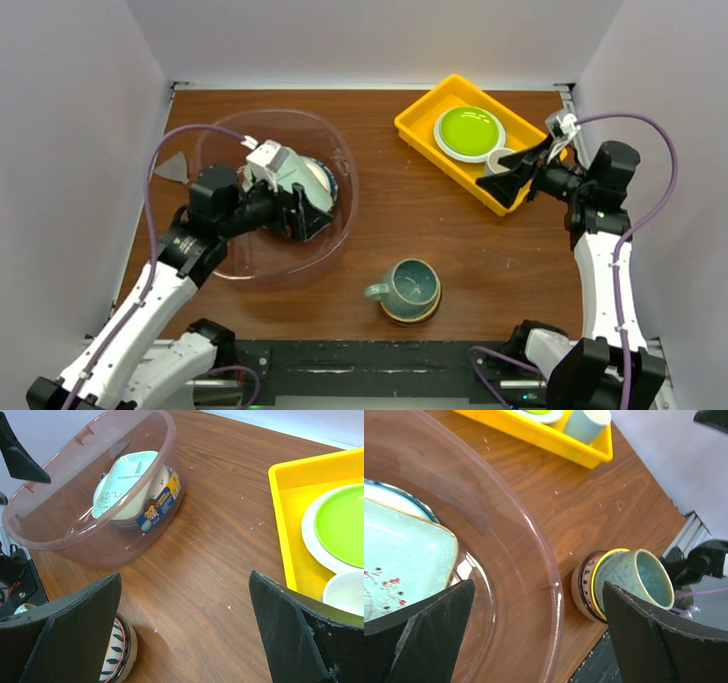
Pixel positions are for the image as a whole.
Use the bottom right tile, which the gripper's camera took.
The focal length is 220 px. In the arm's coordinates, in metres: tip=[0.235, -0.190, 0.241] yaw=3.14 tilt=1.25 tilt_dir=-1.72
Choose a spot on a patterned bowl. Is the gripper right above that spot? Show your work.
Patterned bowl: at (581, 587)
Spot straight below the gripper: (481, 613)
Error right in the picture ≈ 0.147 m
Error up in the picture ≈ 0.042 m
Picture right, in the arm's axes = (cos(yaw), sin(yaw)) = (cos(3.14), sin(3.14)) = (-1.000, 0.002)
Picture up, in the arm's axes = (-sin(yaw), cos(yaw)) = (-0.002, -1.000)
Move = error right * picture right + error up * picture up = 0.147 * (-1.000, 0.002) + 0.042 * (-0.002, -1.000) = (-0.147, -0.042) m
New position = tip + move = (0.235, -0.190) + (-0.147, -0.042) = (0.088, -0.232) m
Distance to move = sqrt((-0.147)^2 + (-0.042)^2) = 0.153 m
Lined up (within 0.02 m)? 0.153 >= 0.02, so no
